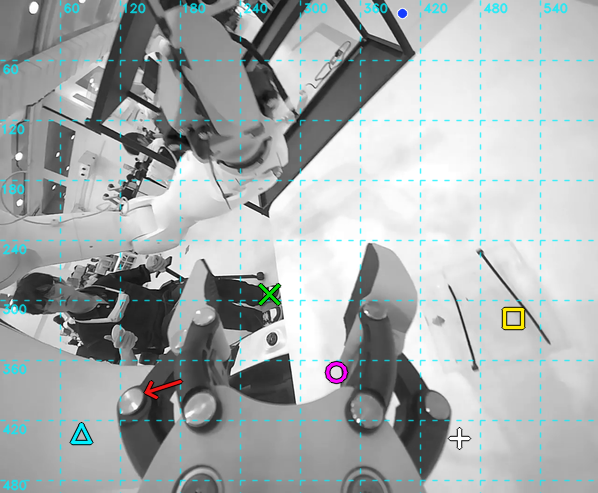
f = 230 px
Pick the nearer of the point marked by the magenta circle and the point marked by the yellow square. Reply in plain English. Between the point marked by the magenta circle and the point marked by the yellow square, the one that comes first in depth is the point marked by the yellow square.
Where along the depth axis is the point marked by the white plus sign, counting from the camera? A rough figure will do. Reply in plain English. As far as I can tell, the point marked by the white plus sign is 20 centimetres from the camera.
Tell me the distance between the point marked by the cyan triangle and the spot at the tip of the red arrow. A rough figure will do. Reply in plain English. The Euclidean distance from the point marked by the cyan triangle to the spot at the tip of the red arrow measures 40 centimetres.
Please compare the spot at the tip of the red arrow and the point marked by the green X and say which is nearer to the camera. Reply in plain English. Checking the spot at the tip of the red arrow against the point marked by the green X, the one with less depth is the spot at the tip of the red arrow.
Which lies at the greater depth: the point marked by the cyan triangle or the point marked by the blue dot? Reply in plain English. Checking the point marked by the cyan triangle against the point marked by the blue dot, the farther from the camera turns out to be the point marked by the blue dot.
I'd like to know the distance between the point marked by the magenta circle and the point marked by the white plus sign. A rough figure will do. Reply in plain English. The vector from the point marked by the magenta circle to the point marked by the white plus sign has a length of 15 centimetres.
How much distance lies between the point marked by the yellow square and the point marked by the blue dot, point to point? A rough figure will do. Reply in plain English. distance from the point marked by the yellow square to the point marked by the blue dot is roughly 199 centimetres
